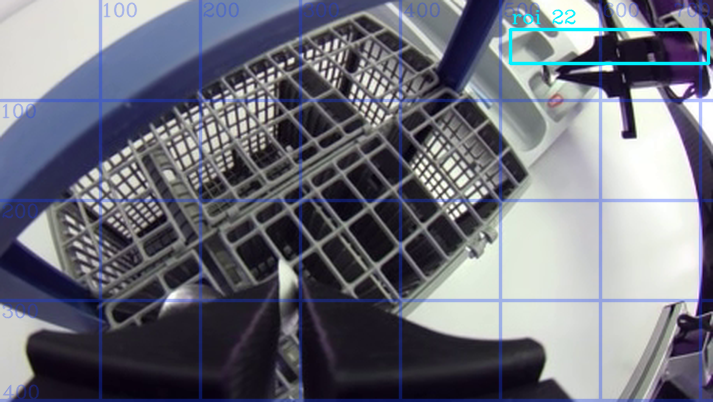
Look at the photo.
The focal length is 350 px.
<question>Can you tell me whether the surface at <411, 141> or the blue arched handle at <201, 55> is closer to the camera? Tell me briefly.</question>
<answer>The blue arched handle at <201, 55>, by the look of it.</answer>
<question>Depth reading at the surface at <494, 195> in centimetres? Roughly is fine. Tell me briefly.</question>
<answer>Estimated at 17 cm.</answer>
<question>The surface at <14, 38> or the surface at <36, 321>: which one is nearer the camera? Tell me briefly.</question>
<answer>The surface at <36, 321> is the nearer one.</answer>
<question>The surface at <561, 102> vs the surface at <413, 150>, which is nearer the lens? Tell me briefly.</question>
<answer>The surface at <413, 150> is nearer.</answer>
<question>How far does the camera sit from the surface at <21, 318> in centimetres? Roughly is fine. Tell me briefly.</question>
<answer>Looks like 18 cm.</answer>
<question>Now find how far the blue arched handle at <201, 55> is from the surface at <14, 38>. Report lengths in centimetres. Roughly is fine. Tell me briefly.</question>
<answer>Estimated: 52 cm.</answer>
